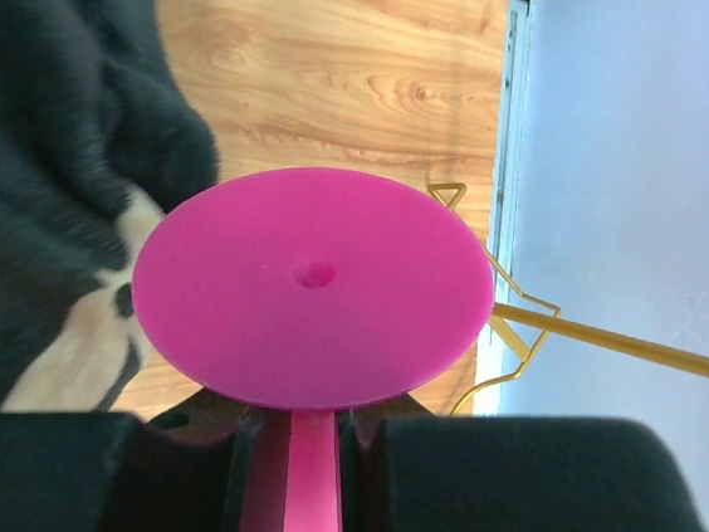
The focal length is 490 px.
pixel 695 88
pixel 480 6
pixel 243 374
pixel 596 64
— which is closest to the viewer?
pixel 243 374

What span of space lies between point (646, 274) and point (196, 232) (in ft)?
1.319

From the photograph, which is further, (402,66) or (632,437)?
(402,66)

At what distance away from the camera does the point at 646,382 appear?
15.86 inches

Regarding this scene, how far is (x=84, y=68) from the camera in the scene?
0.381 ft

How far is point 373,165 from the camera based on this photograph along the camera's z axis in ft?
1.230

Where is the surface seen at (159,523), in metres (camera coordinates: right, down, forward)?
(-0.016, 0.022, 0.040)

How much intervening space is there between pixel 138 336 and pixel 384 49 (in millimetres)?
277

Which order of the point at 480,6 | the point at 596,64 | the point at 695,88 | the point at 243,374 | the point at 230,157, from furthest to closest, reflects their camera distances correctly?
the point at 596,64, the point at 480,6, the point at 695,88, the point at 230,157, the point at 243,374

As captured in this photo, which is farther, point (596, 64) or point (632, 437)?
point (596, 64)

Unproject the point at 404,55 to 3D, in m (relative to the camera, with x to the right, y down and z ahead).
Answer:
(0.038, -0.161, 0.377)

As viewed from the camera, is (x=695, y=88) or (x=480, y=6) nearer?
(x=695, y=88)

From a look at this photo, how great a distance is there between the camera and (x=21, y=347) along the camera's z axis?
0.434ft

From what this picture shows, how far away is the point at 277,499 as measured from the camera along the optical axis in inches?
3.55

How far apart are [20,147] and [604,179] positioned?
44.3 centimetres

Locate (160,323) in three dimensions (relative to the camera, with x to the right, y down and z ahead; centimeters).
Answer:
(-3.6, 1.1, 8.9)

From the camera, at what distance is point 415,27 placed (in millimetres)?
379

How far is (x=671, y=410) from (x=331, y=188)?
0.389 m

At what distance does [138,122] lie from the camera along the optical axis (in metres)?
0.153

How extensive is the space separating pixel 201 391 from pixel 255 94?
10.87 inches

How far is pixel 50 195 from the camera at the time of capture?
11.5 centimetres

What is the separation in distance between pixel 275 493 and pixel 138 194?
0.097 m

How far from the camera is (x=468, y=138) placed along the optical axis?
41.7 centimetres
